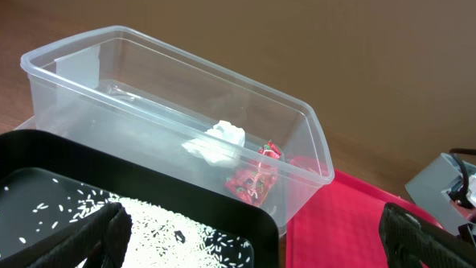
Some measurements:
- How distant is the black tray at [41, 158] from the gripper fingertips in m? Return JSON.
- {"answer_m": 0.264}
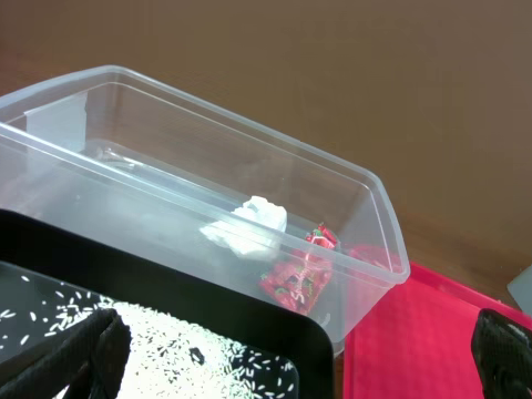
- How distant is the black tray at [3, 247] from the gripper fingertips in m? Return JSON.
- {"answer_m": 0.265}
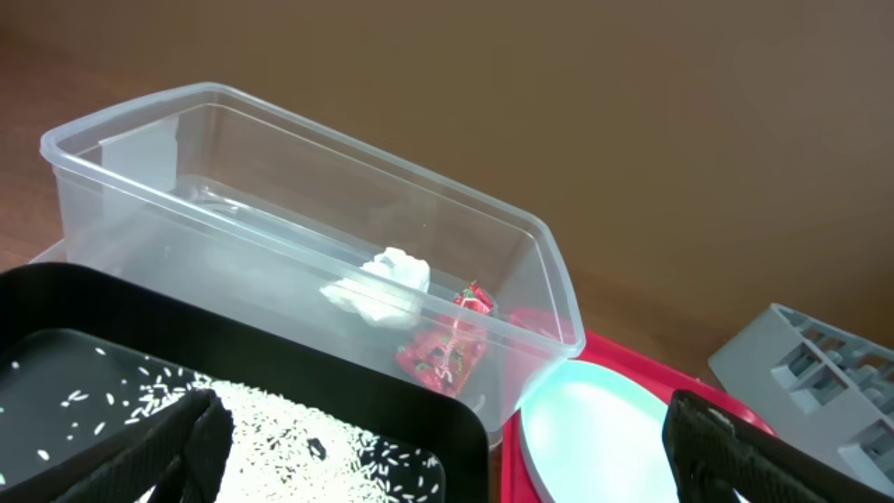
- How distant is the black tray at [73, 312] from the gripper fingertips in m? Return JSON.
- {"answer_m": 0.265}
